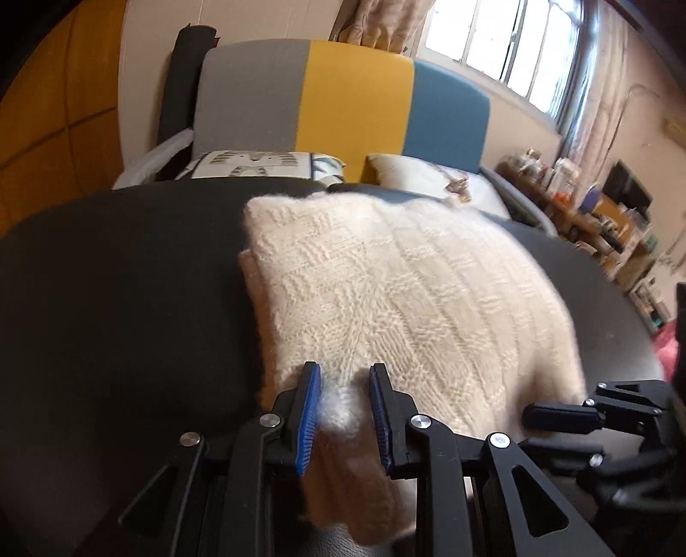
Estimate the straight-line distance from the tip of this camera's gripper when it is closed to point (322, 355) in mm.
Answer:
14

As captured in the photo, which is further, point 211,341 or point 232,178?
point 232,178

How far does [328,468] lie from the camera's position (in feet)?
0.32

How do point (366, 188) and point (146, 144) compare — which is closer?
point (366, 188)

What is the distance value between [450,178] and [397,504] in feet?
3.15

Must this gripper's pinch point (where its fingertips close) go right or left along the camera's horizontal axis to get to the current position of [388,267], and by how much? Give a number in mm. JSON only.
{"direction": "right", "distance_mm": 29}

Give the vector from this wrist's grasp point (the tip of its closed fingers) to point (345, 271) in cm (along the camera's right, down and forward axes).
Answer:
(0.2, -5.1, 2.2)

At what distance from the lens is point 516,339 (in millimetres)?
136

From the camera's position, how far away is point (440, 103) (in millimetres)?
749

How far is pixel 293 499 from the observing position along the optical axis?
0.414 feet

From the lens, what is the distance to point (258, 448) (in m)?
0.06

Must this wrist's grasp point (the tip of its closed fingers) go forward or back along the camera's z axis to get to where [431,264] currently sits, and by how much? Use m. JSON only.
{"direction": "forward", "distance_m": 0.033}

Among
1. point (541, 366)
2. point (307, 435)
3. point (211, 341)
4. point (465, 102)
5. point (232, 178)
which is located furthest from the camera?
point (465, 102)

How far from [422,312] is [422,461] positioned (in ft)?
0.29

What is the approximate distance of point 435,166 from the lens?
0.87 m

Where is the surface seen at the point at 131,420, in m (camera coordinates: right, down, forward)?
(-0.149, 0.086, 0.128)

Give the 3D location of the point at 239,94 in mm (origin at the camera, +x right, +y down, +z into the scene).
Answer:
(-351, -701, 647)

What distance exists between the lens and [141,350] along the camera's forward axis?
0.544 feet

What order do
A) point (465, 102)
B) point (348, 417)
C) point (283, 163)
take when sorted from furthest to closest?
point (465, 102) > point (283, 163) > point (348, 417)

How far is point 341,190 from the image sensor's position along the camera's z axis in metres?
0.41

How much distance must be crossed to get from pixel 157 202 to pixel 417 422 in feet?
1.38

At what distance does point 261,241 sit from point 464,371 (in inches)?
5.39

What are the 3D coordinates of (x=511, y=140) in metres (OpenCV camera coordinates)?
(0.984, -0.926, 1.088)

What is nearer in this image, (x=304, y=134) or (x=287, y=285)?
(x=287, y=285)

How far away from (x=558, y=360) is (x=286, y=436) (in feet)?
0.57

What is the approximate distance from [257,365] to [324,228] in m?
0.11

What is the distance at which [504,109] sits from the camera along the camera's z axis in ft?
3.17
